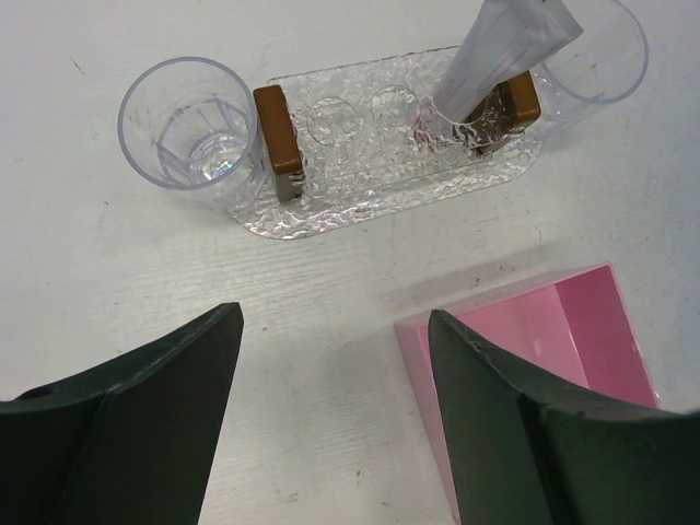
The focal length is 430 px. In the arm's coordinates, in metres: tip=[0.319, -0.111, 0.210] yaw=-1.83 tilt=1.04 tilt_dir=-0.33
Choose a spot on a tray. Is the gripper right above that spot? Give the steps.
Tray: at (361, 176)
Where the gripper would land: (312, 324)
Error right in the image ≈ 0.036 m
Error up in the image ≈ 0.120 m
Image right, in the arm's axes = (cos(yaw), sin(yaw)) = (cos(-1.83), sin(-1.83)) = (-0.256, -0.967)
Image up, in the arm's axes = (-sin(yaw), cos(yaw)) = (0.967, -0.256)
Move = error right × image right + error up × image up = 0.036 × (-0.256, -0.967) + 0.120 × (0.967, -0.256) = (0.107, -0.066) m
Goal = tip + move = (0.319, -0.111) + (0.107, -0.066) = (0.426, -0.177) m
Distance to move = √(0.107² + (-0.066)²) = 0.126 m
Lined up (within 0.02 m)? 0.126 ≥ 0.02, so no
